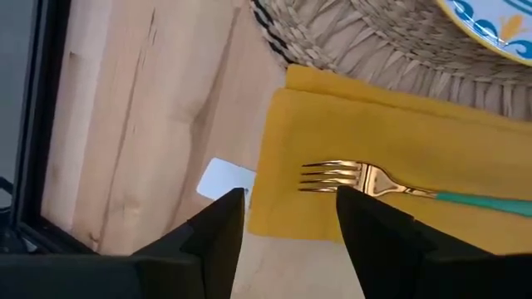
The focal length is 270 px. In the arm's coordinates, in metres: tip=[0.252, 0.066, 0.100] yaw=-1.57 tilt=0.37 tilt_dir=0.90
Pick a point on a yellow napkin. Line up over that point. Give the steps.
Yellow napkin: at (375, 158)
Where the gripper would land: (318, 163)
Error right in the image ≈ 0.038 m
Error up in the image ≈ 0.004 m
Image right, in the arm's axes = (cos(yaw), sin(yaw)) = (cos(-1.57), sin(-1.57)) = (0.001, -1.000)
Image up, in the arm's axes = (-sin(yaw), cos(yaw)) = (1.000, 0.001)
Move = error right × image right + error up × image up = 0.038 × (0.001, -1.000) + 0.004 × (1.000, 0.001) = (0.004, -0.038) m
Target = tip + move = (0.252, 0.066) + (0.004, -0.038) = (0.256, 0.028) m
Length of the move = √(0.004² + (-0.038)²) = 0.038 m
Lined up before moving (within 0.02 m)? 0.038 ≥ 0.02, so no
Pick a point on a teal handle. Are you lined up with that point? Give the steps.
Teal handle: at (482, 203)
Where the gripper would land: (318, 163)
Error right in the image ≈ 0.104 m
Error up in the image ≈ -0.022 m
Image right, in the arm's axes = (cos(yaw), sin(yaw)) = (cos(-1.57), sin(-1.57)) = (0.001, -1.000)
Image up, in the arm's axes = (-sin(yaw), cos(yaw)) = (1.000, 0.001)
Move = error right × image right + error up × image up = 0.104 × (0.001, -1.000) + (-0.022) × (1.000, 0.001) = (-0.022, -0.104) m
Target = tip + move = (0.252, 0.066) + (-0.022, -0.104) = (0.230, -0.038) m
Length of the move = √((-0.022)² + (-0.104)²) = 0.106 m
Lined up (within 0.02 m)? 0.106 ≥ 0.02, so no
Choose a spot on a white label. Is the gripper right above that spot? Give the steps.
White label: at (226, 178)
Where the gripper would land: (318, 163)
Error right in the image ≈ -0.084 m
Error up in the image ≈ -0.021 m
Image right, in the arm's axes = (cos(yaw), sin(yaw)) = (cos(-1.57), sin(-1.57)) = (0.001, -1.000)
Image up, in the arm's axes = (-sin(yaw), cos(yaw)) = (1.000, 0.001)
Move = error right × image right + error up × image up = -0.084 × (0.001, -1.000) + (-0.021) × (1.000, 0.001) = (-0.021, 0.084) m
Target = tip + move = (0.252, 0.066) + (-0.021, 0.084) = (0.231, 0.150) m
Length of the move = √((-0.021)² + 0.084²) = 0.087 m
Lined up (within 0.02 m)? 0.087 ≥ 0.02, so no
